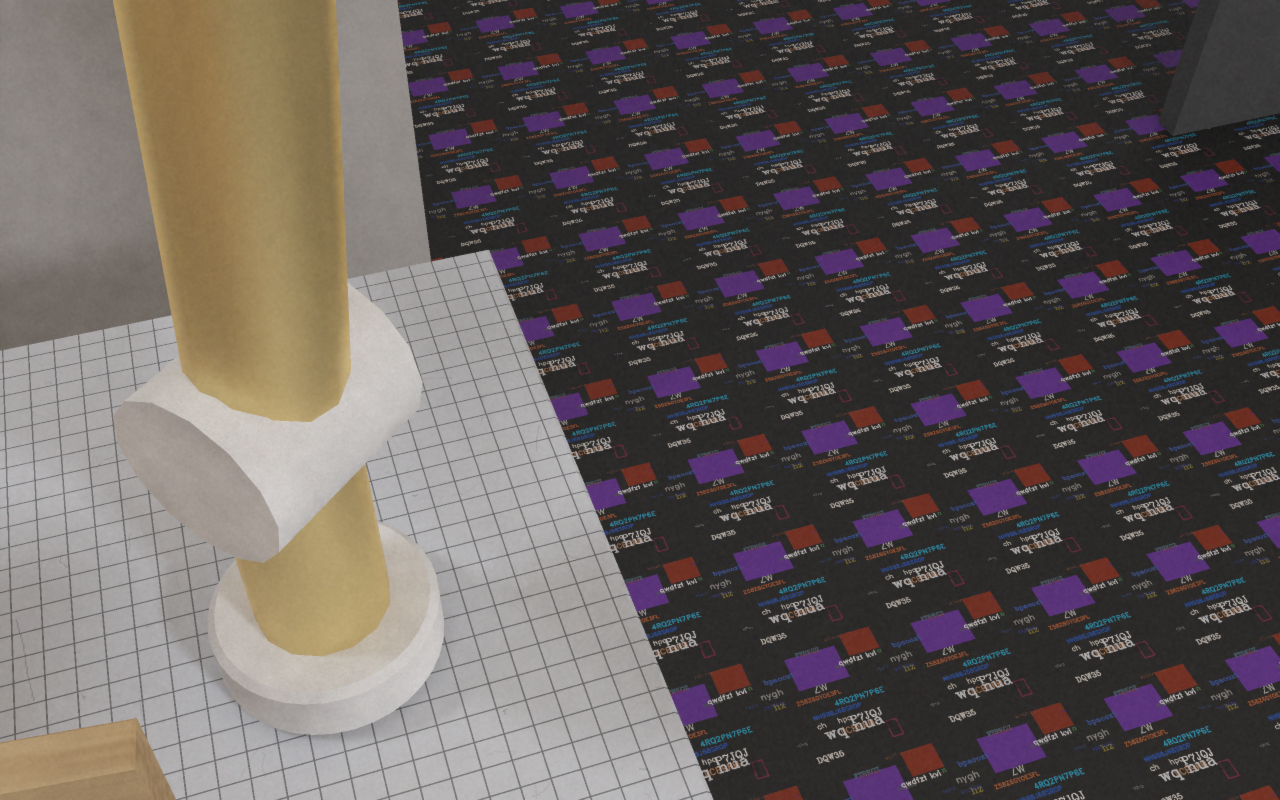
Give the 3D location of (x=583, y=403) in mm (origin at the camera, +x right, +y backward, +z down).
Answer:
(-74, -1799, 5)

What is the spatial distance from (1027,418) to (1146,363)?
209 millimetres

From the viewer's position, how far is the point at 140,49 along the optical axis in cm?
39.9

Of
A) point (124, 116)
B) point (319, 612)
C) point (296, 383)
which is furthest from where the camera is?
point (124, 116)

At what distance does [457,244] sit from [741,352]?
462mm

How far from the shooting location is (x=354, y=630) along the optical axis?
63.9cm

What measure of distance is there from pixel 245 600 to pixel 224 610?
0.42 inches

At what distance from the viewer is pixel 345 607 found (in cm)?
62.4

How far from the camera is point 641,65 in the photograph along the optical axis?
92.49 inches

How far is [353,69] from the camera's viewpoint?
45.81 inches

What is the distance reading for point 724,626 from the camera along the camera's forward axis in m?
1.56

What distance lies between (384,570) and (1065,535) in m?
1.19

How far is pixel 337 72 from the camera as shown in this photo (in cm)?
43.5

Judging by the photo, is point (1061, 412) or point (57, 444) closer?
point (57, 444)

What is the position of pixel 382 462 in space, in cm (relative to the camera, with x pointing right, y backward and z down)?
(-14.4, -77.1, 3.5)

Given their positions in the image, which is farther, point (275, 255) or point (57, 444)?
point (57, 444)

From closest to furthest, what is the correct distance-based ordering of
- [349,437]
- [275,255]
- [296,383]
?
1. [275,255]
2. [296,383]
3. [349,437]

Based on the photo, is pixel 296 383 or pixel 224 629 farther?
pixel 224 629

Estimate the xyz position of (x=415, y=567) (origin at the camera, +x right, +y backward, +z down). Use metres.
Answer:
(-0.110, -0.678, 0.082)

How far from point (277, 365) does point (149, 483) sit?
106mm

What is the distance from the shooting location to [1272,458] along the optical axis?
174.5 cm

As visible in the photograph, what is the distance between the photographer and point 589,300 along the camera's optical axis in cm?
193.7

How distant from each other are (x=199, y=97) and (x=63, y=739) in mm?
186
